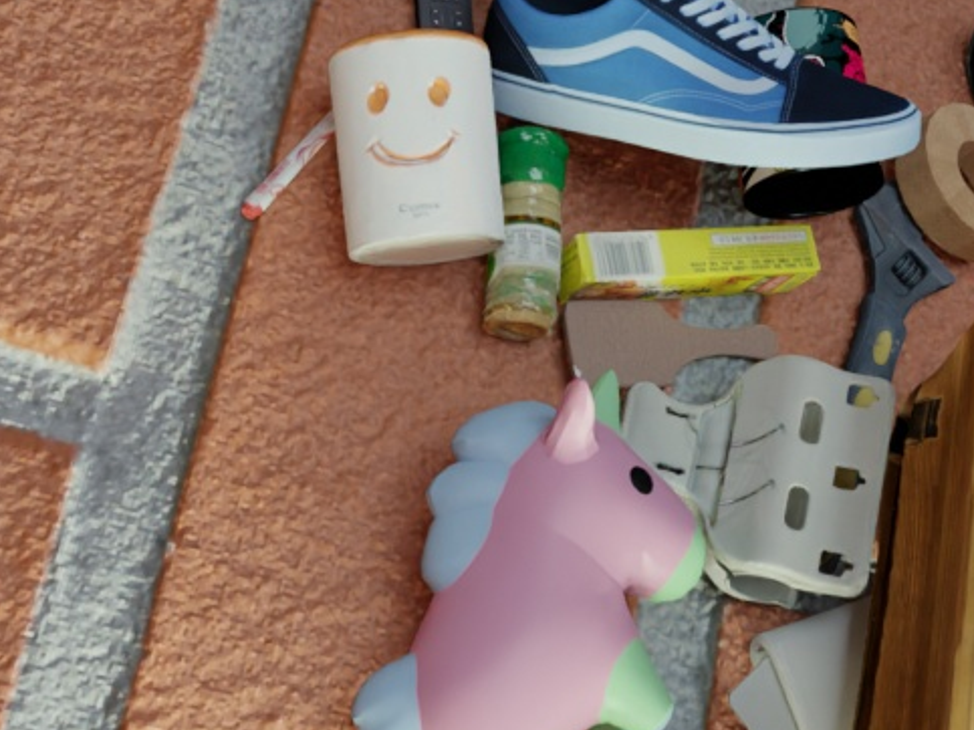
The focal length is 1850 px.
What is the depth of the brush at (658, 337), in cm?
101.9
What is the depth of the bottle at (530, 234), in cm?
98.5
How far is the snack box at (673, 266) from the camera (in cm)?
102.4
